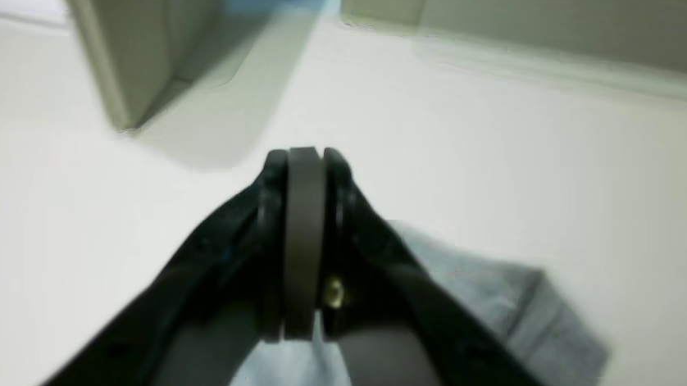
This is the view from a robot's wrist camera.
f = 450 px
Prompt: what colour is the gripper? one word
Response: Black

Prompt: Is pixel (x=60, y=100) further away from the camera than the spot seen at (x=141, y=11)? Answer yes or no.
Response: Yes

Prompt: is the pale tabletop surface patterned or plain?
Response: It looks plain, with no clear pattern on it.

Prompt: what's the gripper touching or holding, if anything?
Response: It seems to be at a piece of crumpled grey-blue fabric, though it's too blurry to tell if it's gripping it.

